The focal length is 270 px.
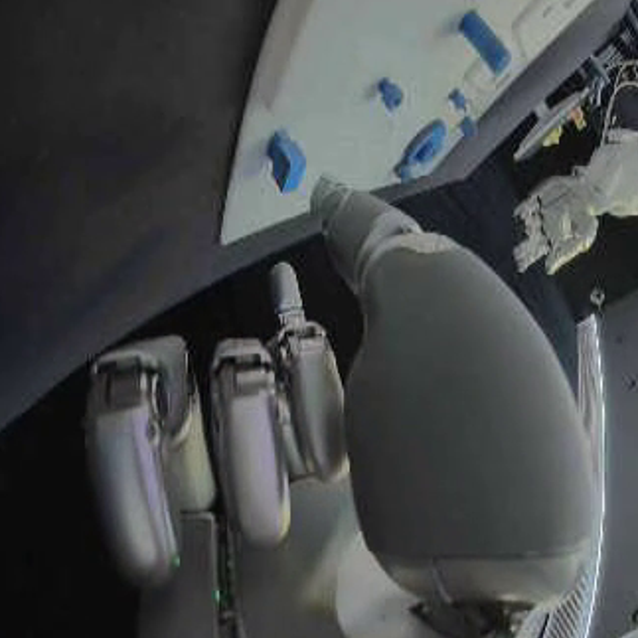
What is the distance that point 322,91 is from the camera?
0.415 ft

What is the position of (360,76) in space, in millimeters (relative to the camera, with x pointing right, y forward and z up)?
(20, 130, 114)

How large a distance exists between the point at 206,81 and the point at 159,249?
0.353 ft

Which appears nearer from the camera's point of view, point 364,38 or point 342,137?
point 364,38

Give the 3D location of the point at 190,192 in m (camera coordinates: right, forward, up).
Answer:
(-0.085, 0.157, 0.064)

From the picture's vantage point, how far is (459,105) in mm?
223

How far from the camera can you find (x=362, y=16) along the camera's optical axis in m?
0.094

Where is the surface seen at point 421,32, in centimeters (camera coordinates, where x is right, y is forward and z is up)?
(5.6, 11.6, 13.9)

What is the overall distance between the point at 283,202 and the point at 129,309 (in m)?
0.155

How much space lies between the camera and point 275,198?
0.216 meters

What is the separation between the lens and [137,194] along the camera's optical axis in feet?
0.425

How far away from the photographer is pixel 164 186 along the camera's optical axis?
14.0cm

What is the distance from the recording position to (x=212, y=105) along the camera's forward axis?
0.389 ft

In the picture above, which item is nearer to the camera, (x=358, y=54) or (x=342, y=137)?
(x=358, y=54)

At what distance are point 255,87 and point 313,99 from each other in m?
0.032

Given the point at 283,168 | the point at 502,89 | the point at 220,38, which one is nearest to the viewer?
the point at 220,38

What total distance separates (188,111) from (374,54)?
102 millimetres

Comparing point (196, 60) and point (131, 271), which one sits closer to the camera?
point (196, 60)

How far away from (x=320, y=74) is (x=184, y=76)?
0.067m

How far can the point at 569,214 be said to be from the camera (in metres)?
0.270

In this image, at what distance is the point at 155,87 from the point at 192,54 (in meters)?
0.020

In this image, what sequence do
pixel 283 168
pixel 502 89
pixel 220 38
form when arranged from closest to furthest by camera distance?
pixel 220 38
pixel 283 168
pixel 502 89

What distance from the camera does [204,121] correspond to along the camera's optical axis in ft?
0.404
